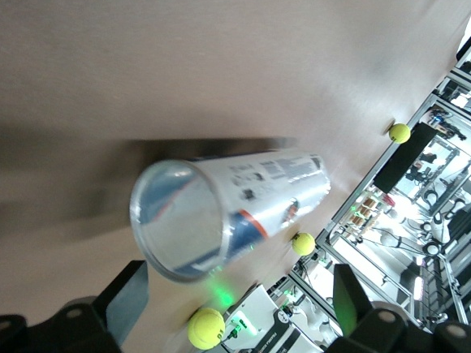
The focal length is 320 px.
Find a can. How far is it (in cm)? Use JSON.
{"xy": [201, 213], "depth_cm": 18.8}
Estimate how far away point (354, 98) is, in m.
0.478
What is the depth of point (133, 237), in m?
0.242
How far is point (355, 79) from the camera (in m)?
0.425
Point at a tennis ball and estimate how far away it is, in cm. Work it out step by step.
Pixel: (206, 326)
Edges: (187, 328), (224, 328)
Size in the image = 224 - 187 = 37 px
True size ≈ 6.4 cm
Distance = focal length * true size / size in the image = 320 * 6.4 / 37 = 55.4 cm
